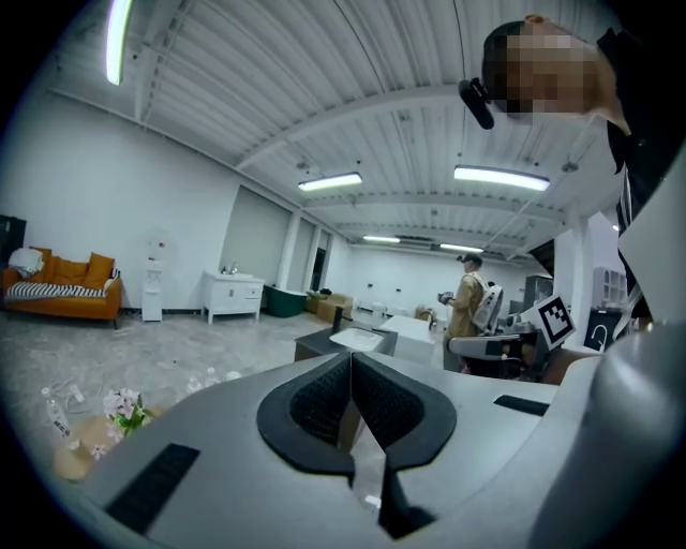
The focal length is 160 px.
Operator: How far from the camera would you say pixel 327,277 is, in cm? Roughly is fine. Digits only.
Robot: 531
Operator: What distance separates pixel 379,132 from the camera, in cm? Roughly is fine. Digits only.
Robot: 157
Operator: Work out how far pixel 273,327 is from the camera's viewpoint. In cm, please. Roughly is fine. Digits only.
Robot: 274
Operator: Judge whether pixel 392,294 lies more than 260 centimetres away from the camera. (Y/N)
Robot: Y
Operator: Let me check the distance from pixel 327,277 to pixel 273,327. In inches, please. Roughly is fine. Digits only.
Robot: 110
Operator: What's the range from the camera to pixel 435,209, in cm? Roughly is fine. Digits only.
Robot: 309
